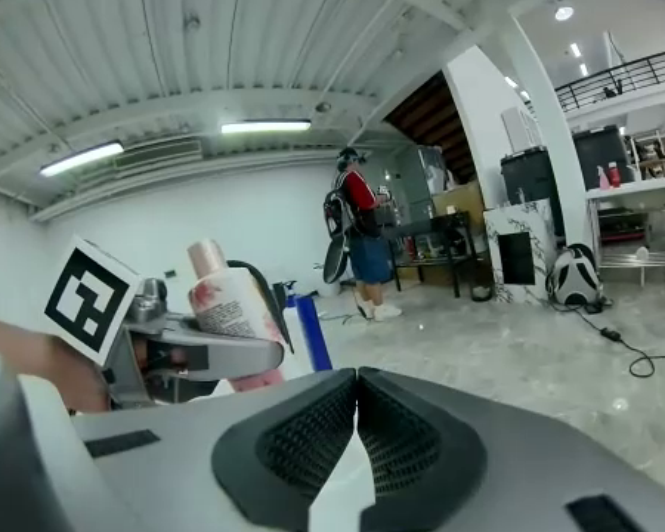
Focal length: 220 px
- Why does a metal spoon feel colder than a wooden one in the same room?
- Metal conducts heat away from your hand faster than wood does.
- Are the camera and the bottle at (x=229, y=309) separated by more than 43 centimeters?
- No.
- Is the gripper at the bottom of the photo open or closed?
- The gripper is closed, with the tips of its two dark fingers touching.
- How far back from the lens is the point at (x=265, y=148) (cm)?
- Looks like 371 centimeters.
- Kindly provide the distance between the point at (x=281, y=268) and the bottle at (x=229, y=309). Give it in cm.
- Straight line: 375 centimeters.
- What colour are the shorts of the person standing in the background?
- Blue
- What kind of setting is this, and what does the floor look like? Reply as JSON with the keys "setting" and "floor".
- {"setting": "large indoor workshop-like room", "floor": "shiny grey"}
